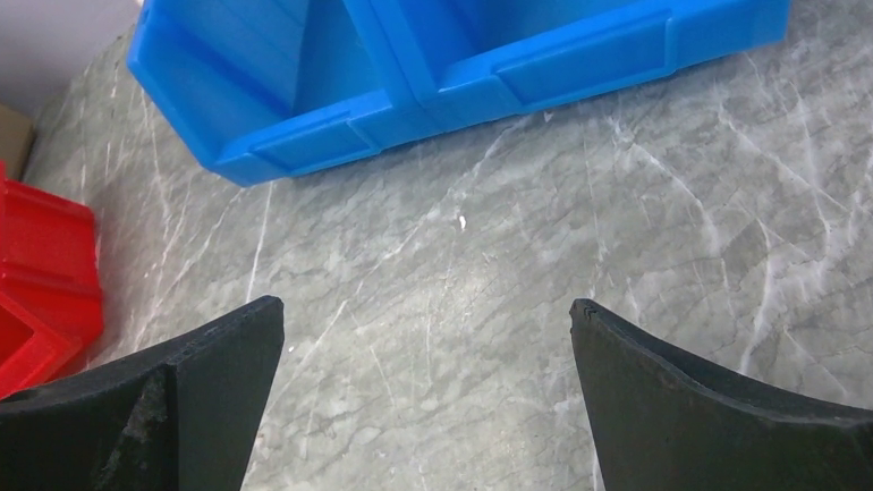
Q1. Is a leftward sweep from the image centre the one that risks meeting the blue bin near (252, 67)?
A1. yes

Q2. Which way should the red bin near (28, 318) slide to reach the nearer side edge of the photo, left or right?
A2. left

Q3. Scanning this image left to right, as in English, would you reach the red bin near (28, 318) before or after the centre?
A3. before

